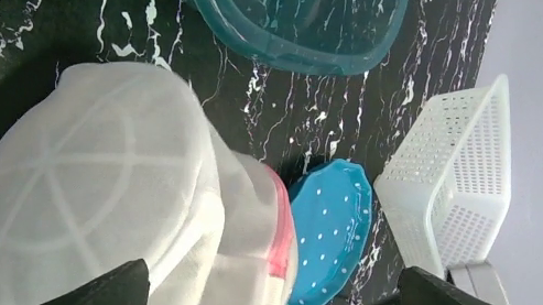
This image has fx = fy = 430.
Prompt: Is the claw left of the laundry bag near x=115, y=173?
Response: Nope.

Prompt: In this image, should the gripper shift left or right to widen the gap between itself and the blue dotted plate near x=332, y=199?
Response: Left.

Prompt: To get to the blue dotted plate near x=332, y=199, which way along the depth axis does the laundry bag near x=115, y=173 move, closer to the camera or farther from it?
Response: Farther.

